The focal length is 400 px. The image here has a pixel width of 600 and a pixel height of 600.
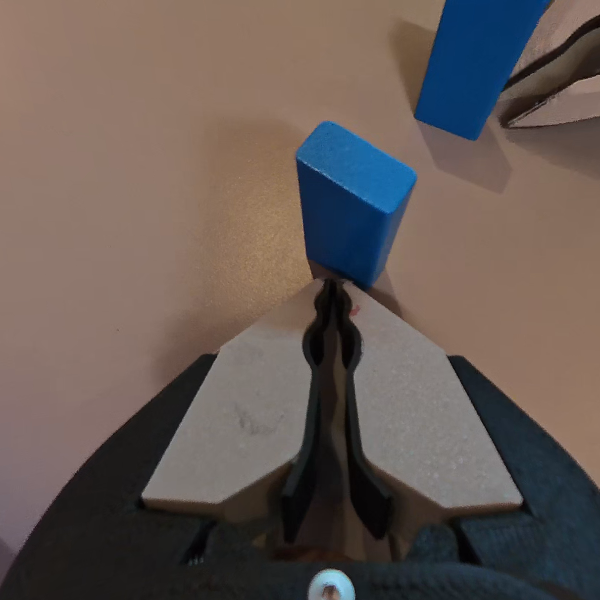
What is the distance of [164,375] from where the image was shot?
150mm

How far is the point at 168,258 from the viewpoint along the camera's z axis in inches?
6.45

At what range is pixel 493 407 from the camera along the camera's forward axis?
78mm

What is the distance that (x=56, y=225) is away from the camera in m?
0.171

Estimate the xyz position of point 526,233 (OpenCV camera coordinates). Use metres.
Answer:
(0.094, -0.027, 0.157)

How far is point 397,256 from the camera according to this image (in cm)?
15.8

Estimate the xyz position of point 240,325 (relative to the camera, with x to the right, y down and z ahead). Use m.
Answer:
(-0.022, 0.010, 0.154)

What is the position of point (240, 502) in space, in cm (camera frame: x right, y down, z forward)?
(-0.9, 3.3, 6.4)

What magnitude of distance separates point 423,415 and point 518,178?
0.134 meters

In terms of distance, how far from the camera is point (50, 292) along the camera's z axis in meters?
0.162

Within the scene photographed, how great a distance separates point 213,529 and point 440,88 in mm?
166

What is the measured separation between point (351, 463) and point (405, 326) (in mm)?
42

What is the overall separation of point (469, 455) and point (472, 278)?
100 millimetres

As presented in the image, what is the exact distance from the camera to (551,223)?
158 millimetres

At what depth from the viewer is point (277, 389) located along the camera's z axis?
0.086 m

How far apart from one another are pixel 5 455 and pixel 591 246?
0.764 feet

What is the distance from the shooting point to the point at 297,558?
0.128m
